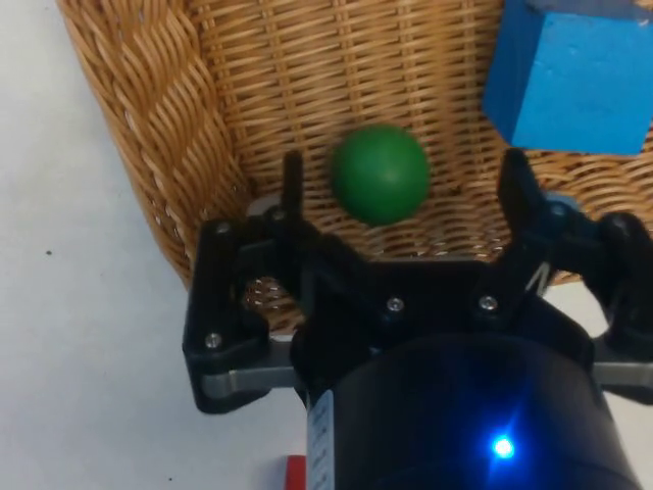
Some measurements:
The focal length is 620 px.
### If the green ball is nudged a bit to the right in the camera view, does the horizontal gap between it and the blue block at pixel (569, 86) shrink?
yes

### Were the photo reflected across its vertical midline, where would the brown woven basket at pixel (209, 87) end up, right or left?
right

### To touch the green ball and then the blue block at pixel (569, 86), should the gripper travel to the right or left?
right

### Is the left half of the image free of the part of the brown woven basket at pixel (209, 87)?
no

